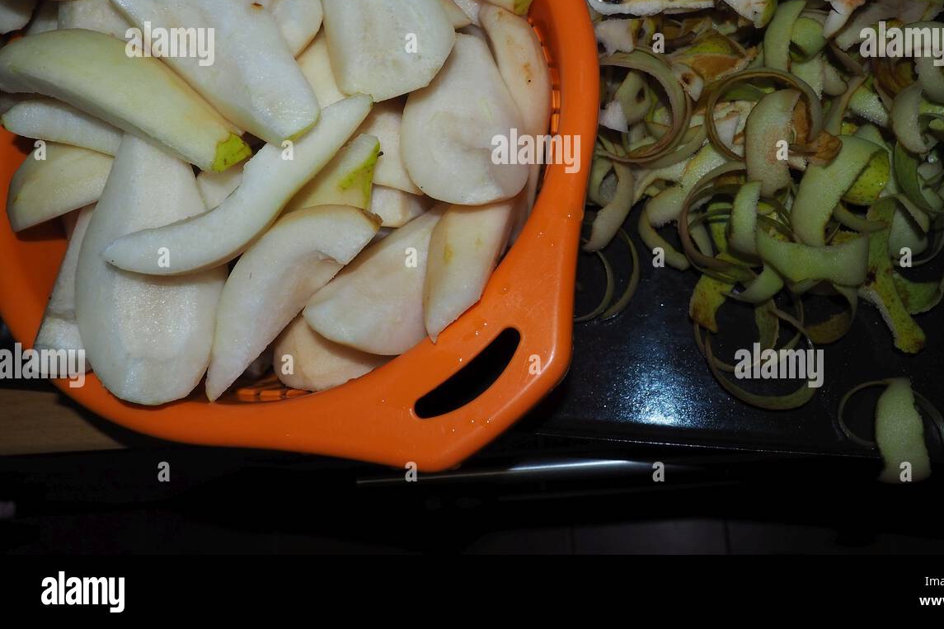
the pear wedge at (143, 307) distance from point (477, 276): 110 millimetres
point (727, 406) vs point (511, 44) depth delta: 70 millimetres
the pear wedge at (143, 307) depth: 436 millimetres
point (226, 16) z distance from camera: 433 millimetres
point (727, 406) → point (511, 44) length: 173 millimetres
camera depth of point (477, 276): 435 millimetres
